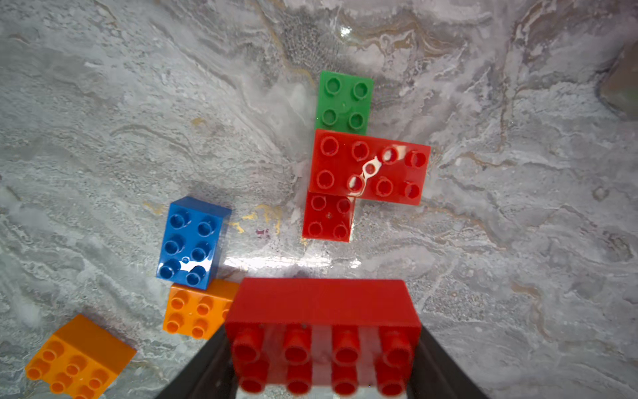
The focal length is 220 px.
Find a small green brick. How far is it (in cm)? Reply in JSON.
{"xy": [344, 101], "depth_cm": 13.2}
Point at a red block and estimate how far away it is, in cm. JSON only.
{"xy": [364, 167], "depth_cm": 12.1}
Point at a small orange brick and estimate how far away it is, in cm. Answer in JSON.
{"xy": [196, 309], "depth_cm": 14.7}
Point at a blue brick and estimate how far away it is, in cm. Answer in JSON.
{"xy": [198, 220], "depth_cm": 13.9}
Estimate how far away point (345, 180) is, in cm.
12.1
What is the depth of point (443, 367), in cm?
5.7
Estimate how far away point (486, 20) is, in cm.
14.9
